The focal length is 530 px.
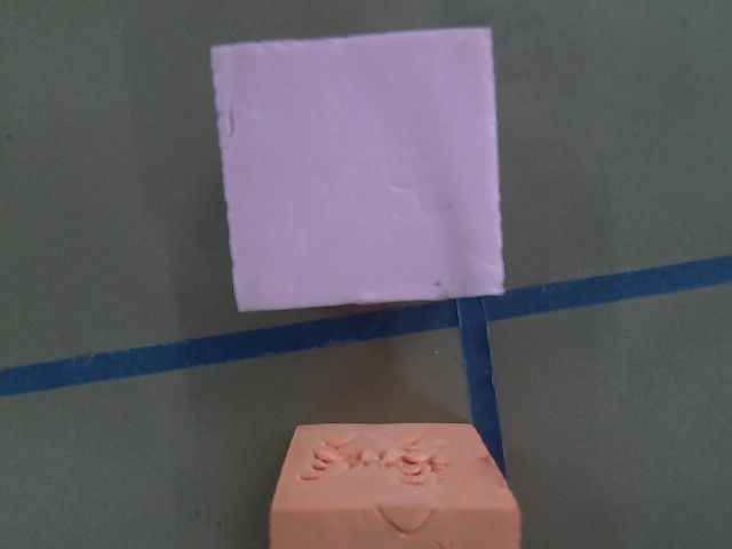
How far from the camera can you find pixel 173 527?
0.19 m

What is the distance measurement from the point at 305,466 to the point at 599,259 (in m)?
0.12

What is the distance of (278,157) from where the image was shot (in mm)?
119

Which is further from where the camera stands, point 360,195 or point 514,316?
point 514,316

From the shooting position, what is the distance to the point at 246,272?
0.12m

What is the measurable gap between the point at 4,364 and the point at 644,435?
0.23 meters

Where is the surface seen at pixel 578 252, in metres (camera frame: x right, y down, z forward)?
(0.073, -0.008, 0.183)

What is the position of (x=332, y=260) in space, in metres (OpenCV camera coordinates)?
(-0.008, -0.004, 0.122)

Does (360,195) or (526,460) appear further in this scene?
(526,460)

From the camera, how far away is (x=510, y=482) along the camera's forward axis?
190 mm

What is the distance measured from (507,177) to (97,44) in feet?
0.46

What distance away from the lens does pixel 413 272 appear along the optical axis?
0.401ft

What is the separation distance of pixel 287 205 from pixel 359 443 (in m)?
0.09

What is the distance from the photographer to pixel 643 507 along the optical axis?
0.19m

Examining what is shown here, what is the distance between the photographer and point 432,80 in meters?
0.12

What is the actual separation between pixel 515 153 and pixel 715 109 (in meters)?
0.07

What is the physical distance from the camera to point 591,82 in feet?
0.58

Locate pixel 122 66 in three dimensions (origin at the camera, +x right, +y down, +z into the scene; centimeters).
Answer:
(-7.9, -6.8, 17.3)

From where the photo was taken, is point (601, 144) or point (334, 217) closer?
point (334, 217)

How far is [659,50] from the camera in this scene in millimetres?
177

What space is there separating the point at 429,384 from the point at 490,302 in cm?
3.6
